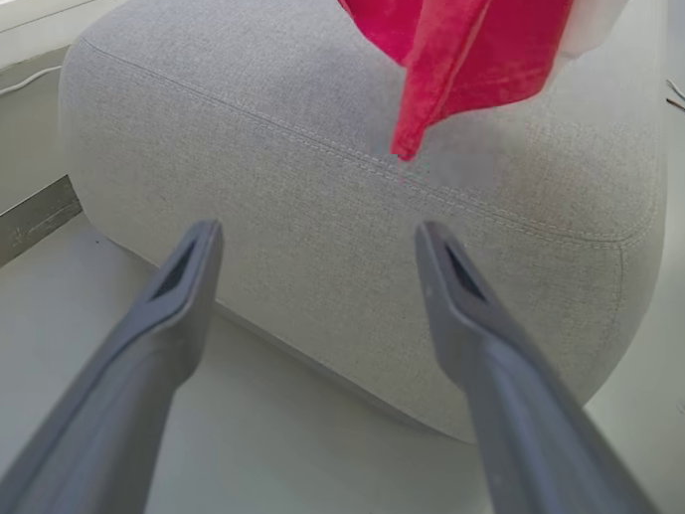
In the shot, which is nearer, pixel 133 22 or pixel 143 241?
pixel 133 22

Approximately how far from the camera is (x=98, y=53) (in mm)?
396

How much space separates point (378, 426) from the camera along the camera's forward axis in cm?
54.6

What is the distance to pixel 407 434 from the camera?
544 millimetres

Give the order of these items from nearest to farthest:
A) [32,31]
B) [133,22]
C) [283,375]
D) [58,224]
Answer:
[133,22]
[283,375]
[58,224]
[32,31]

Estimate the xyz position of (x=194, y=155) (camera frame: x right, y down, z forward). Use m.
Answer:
(-0.120, -0.083, 0.378)

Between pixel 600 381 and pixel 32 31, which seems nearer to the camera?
pixel 600 381

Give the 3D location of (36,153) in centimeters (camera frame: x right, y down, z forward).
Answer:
(-43.4, -14.5, 63.7)

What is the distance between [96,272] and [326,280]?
14.95 inches

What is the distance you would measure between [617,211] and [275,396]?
15.04 inches

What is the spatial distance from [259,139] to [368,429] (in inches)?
13.47

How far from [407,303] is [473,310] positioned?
0.28 m

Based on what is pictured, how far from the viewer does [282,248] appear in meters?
0.39

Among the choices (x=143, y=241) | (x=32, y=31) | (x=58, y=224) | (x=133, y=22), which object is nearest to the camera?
(x=133, y=22)

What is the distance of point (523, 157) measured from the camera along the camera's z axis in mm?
336

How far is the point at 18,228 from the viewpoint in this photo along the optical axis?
1.919 ft

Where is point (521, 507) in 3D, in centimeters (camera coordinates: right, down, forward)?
(2.3, 3.3, 6.8)

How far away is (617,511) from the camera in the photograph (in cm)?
6.1

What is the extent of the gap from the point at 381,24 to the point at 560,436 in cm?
29.5

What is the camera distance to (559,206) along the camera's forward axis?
12.80 inches

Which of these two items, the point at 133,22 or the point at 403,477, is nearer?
the point at 133,22

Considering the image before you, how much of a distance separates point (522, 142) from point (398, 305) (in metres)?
0.15

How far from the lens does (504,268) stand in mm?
331
